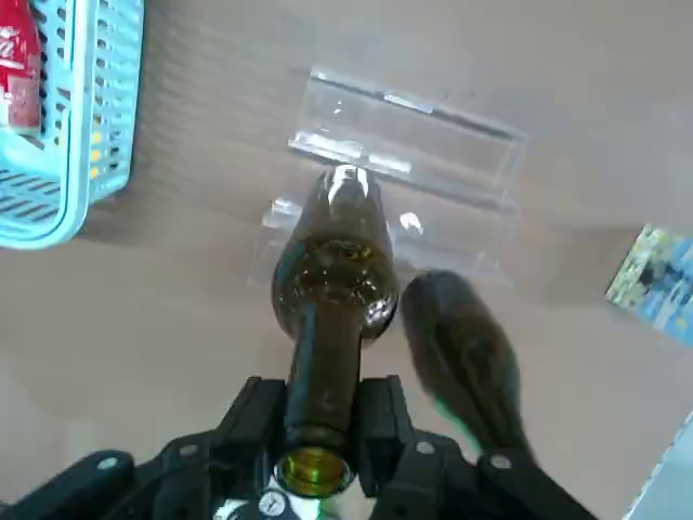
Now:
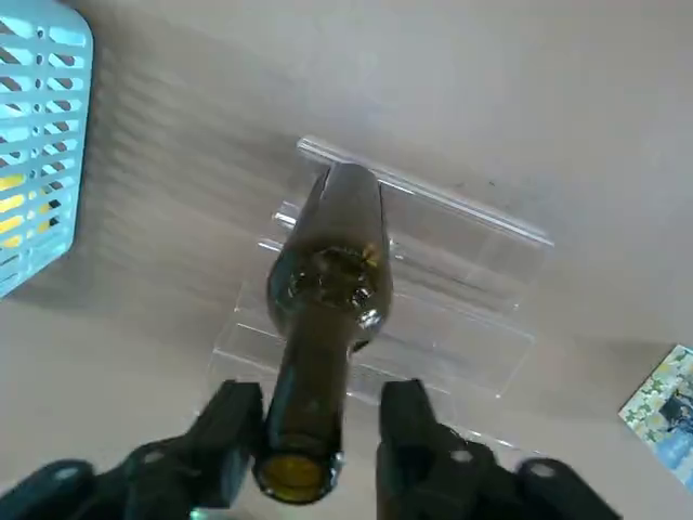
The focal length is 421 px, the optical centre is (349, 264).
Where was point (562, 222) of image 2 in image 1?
[533, 122]
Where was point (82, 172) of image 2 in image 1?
[136, 118]
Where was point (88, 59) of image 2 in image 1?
[140, 18]
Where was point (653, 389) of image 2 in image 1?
[630, 266]
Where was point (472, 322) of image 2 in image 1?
[469, 220]
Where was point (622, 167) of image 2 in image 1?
[574, 70]
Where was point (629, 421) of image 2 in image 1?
[614, 299]
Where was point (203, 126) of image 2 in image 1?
[233, 67]
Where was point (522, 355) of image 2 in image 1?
[515, 248]
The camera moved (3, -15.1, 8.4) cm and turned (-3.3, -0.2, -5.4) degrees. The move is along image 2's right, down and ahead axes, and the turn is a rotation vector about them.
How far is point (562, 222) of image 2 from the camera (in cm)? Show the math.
Same point in image 1: (533, 122)
Lens distortion: small
Corrected for the turn = (533, 122) rotated by (3.3, 0.2, 5.4) degrees = (552, 113)
Shift in y = 113 − 222 = -109 px
Pixels from centre = 113 − 264 = -151 px
Depth = (focal length × move down − pixels from centre × move ahead) / shift = (421 × (-15.1) − (-151) × 8.4) / (-109) = (-6357.1 − (-1268.4)) / (-109) = -5088.7 / (-109) = 46.7 cm
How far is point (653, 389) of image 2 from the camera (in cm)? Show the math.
Same point in image 1: (630, 266)
Lens distortion: small
Corrected for the turn = (630, 266) rotated by (3.3, 0.2, 5.4) degrees = (632, 268)
Shift in y = 268 − 389 = -121 px
Pixels from centre = 268 − 264 = 4 px
Depth = (focal length × move down − pixels from centre × move ahead) / shift = (421 × (-15.1) − 4 × 8.4) / (-121) = (-6357.1 − 33.6) / (-121) = -6390.7 / (-121) = 52.8 cm
